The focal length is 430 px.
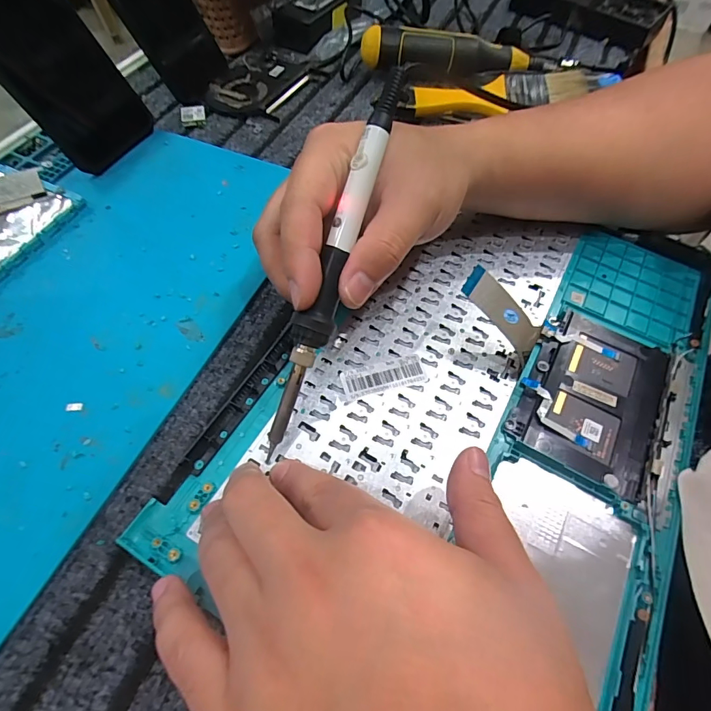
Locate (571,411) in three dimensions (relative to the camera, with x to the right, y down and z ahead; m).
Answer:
(0.124, 0.032, 0.245)

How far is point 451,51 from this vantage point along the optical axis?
0.398 m

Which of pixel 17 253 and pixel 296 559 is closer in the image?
pixel 296 559

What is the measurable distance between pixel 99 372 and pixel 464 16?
0.528 metres

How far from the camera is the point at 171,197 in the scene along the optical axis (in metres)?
0.330

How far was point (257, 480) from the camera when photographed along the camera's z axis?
0.541 ft

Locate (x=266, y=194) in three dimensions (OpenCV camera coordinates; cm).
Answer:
(-6.8, -12.4, 32.8)

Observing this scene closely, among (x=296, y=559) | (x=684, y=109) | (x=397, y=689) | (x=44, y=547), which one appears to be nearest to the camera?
(x=397, y=689)

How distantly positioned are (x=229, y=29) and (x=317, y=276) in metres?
0.384

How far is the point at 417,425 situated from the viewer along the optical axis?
23.6cm

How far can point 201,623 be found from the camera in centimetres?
14.6

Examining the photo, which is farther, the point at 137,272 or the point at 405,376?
the point at 137,272

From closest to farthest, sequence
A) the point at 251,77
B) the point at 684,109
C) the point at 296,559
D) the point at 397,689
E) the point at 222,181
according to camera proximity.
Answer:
the point at 397,689 → the point at 296,559 → the point at 684,109 → the point at 222,181 → the point at 251,77

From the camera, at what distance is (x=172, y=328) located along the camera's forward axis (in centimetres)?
26.5

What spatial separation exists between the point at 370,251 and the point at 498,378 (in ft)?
0.363

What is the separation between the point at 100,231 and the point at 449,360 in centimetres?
26.3

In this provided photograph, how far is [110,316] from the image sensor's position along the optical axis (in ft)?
0.881

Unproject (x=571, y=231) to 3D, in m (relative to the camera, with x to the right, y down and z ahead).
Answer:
(0.160, -0.092, 0.316)

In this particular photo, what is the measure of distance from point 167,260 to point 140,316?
0.159 ft

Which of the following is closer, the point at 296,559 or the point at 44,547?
the point at 296,559

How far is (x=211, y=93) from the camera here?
0.397m

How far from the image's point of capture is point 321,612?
11.7cm

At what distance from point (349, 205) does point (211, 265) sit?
0.421 feet
